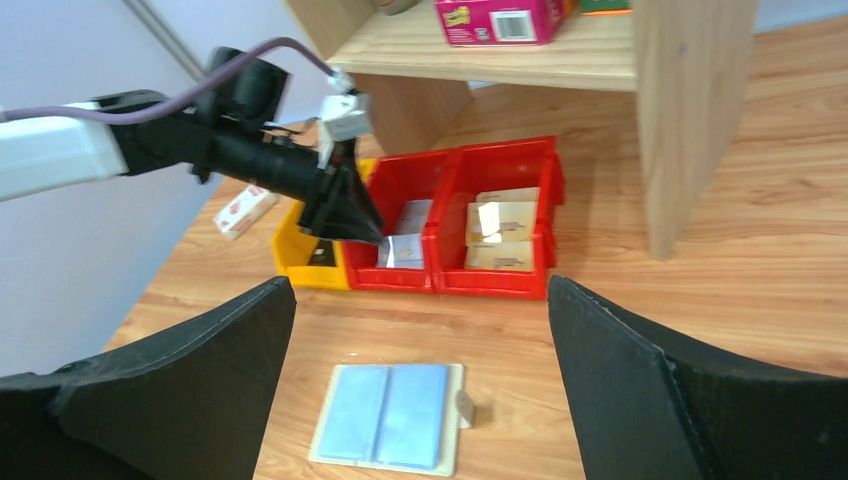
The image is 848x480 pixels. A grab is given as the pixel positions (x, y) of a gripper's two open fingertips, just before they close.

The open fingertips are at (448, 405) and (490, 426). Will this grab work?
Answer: Yes

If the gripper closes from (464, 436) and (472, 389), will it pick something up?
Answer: Yes

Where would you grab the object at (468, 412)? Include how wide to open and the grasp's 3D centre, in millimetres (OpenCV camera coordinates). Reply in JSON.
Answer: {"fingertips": [[443, 406], [498, 416]], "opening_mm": 55, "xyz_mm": [46, 159, 392]}

